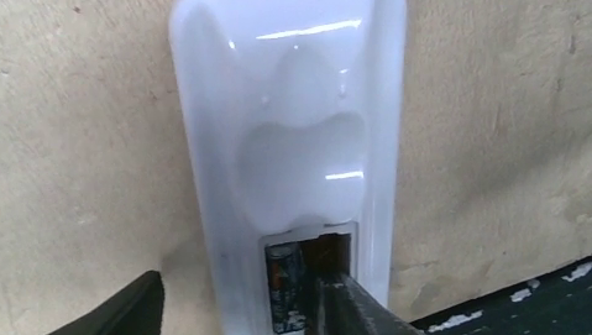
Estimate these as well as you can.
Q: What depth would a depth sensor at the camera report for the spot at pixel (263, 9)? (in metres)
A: 0.101 metres
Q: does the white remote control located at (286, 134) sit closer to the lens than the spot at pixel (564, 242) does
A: yep
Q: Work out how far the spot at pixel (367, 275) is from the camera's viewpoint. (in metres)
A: 0.143 metres
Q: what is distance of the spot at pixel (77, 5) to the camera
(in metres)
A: 0.111 metres
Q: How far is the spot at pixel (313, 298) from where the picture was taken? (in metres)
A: 0.141 metres
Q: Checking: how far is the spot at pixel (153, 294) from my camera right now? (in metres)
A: 0.123 metres
